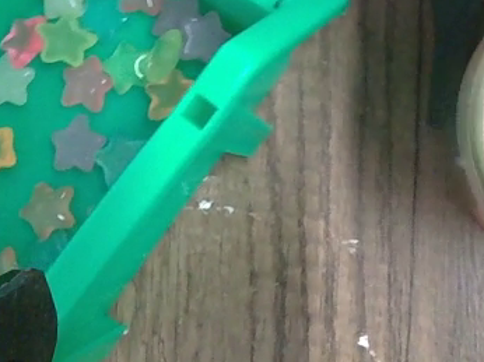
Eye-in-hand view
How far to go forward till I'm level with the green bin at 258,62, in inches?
~2.1 inches.

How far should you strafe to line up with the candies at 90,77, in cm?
8.4 centimetres left.

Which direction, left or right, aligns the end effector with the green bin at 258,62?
Left.

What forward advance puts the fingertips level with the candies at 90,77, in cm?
~12.5 centimetres.

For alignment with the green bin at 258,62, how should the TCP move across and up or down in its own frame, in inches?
0.5 inches left; 0.9 inches up.

